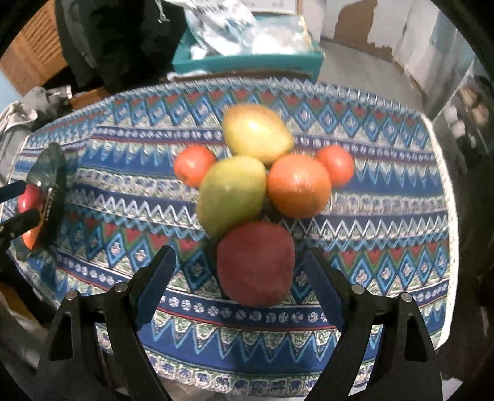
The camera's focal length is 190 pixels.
How wide must the gripper open to fit around the dark red apple?
Approx. 5.9 cm
